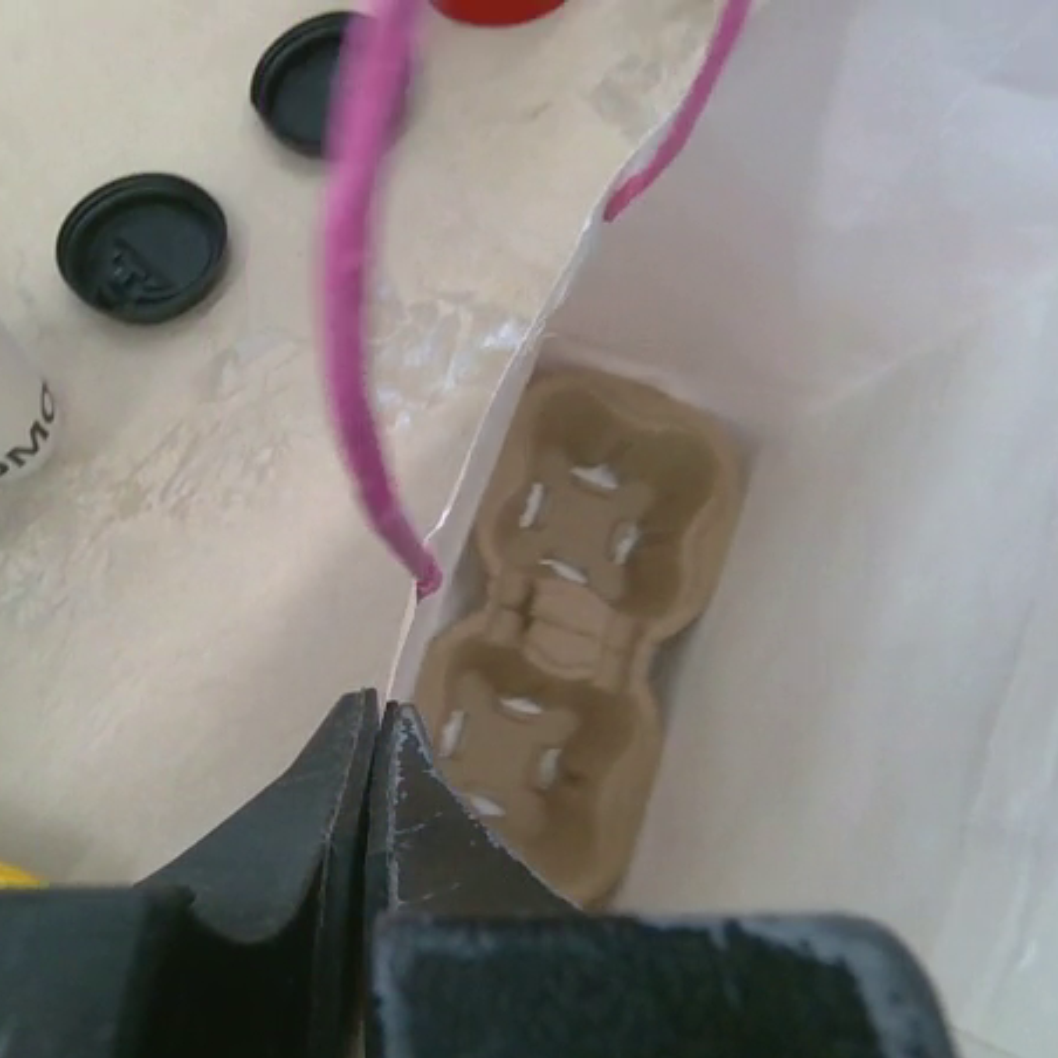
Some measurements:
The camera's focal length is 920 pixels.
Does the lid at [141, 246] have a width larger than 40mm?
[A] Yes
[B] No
A

